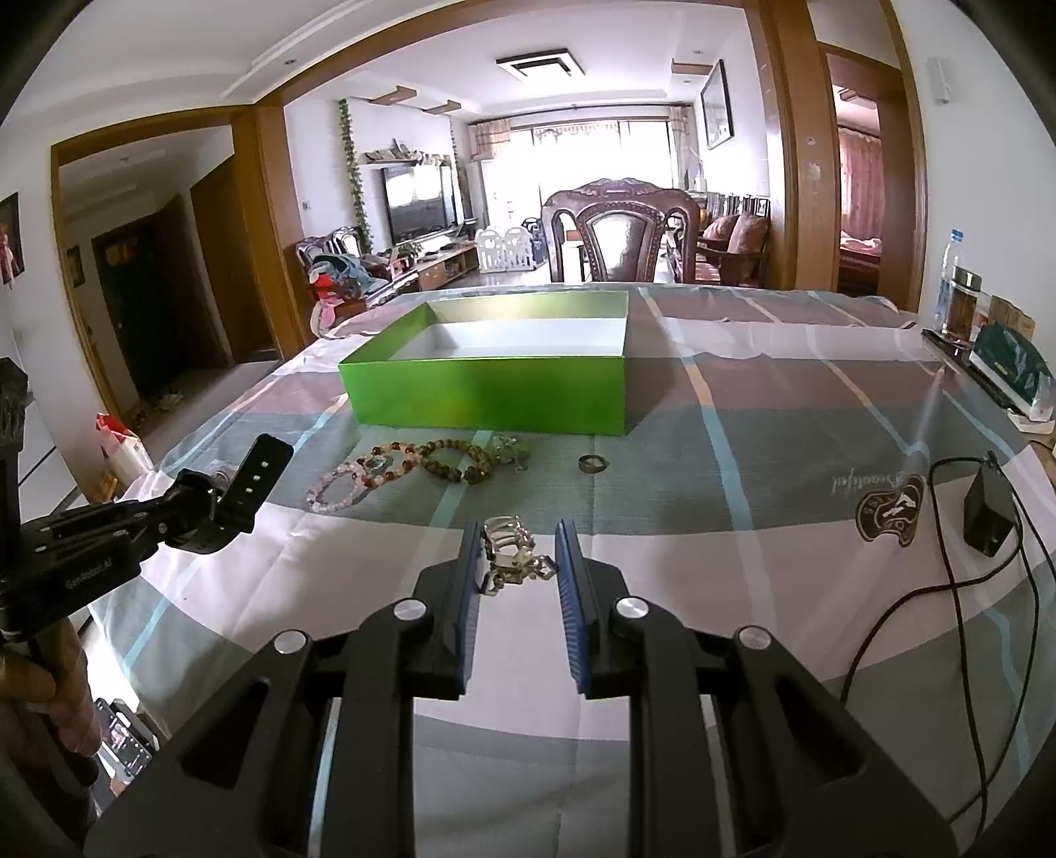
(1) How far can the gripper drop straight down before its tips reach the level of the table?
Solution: approx. 9.9 centimetres
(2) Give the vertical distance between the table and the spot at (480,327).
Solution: approx. 2.9 centimetres
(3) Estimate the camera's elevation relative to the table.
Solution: approx. 20.0 centimetres
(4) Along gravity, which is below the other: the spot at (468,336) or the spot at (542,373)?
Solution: the spot at (468,336)
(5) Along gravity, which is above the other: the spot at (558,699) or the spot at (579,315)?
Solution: the spot at (579,315)
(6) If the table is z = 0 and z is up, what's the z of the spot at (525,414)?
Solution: approx. 1.9 centimetres
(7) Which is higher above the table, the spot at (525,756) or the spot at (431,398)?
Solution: the spot at (431,398)
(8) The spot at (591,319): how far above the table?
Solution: approx. 3.6 centimetres
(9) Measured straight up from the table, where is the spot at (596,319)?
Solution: approx. 3.6 centimetres
